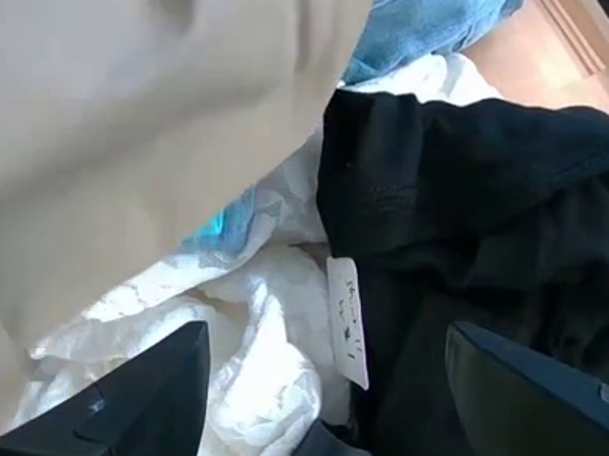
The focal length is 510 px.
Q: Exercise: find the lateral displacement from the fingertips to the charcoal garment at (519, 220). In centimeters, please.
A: 7.3 centimeters right.
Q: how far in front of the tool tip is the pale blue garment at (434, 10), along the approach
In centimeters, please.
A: 14.0 centimeters.
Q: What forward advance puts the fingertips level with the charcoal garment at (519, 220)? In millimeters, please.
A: 82 millimeters.
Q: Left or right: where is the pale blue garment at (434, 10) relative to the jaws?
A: Right.
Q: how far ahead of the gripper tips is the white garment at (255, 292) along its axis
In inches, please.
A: 3.8 inches.
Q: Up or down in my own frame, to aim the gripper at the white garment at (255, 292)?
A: Down.
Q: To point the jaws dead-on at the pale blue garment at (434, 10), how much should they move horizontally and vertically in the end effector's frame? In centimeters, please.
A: 5.0 centimeters right, 7.8 centimeters up.
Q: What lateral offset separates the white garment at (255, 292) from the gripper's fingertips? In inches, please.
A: 1.0 inches left.
